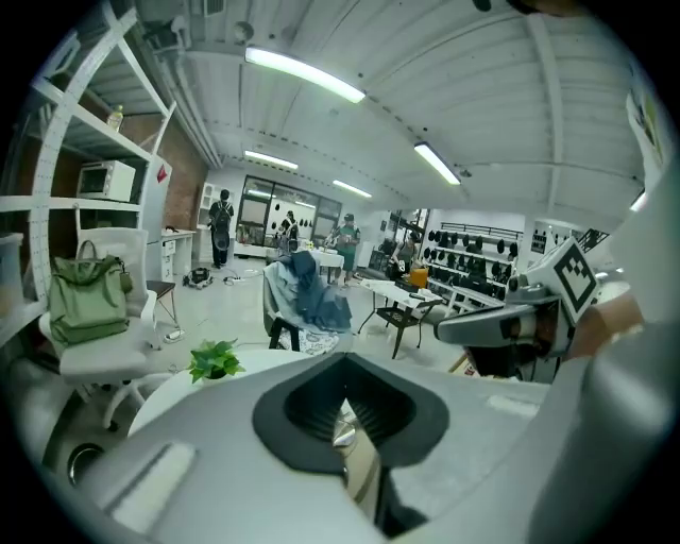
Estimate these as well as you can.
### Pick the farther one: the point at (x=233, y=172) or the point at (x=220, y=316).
the point at (x=233, y=172)

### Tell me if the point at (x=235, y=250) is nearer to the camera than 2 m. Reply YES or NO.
NO

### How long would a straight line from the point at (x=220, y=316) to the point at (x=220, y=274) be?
1.45 m

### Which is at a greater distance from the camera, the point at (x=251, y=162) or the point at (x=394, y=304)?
the point at (x=251, y=162)

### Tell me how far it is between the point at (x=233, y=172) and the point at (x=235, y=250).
2.22 m

